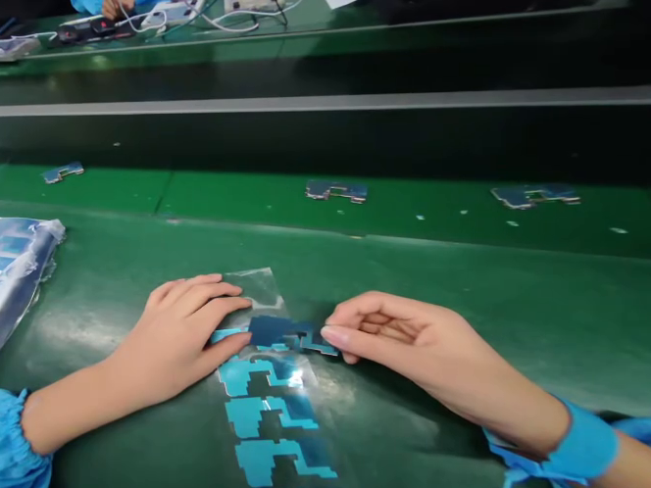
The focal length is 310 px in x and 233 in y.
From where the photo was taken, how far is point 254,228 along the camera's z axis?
1.244 ft

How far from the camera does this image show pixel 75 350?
244 millimetres

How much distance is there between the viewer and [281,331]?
0.867ft

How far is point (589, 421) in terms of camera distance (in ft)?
0.945

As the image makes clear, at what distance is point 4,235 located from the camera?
250mm

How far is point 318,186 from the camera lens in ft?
1.470

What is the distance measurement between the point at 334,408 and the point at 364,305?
117mm

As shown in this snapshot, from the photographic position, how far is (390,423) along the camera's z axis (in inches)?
12.09

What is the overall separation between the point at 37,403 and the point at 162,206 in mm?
306

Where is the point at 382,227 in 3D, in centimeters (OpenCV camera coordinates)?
(5.4, -2.5, 42.9)

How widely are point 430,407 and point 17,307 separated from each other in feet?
1.292

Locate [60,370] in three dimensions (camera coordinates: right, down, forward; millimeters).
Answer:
(-232, 167, 231)

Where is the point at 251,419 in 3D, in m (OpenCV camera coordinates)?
(-0.057, 0.190, 0.269)

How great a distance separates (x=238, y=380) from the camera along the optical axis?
281 millimetres

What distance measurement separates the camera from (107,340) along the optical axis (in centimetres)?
26.0

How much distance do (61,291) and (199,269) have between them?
0.163 metres
